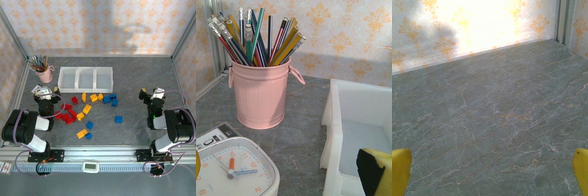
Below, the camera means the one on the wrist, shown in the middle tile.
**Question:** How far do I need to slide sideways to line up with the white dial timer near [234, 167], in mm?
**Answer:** Left: 48 mm.

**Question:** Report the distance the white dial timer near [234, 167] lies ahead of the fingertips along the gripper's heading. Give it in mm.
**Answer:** Roughly 58 mm.

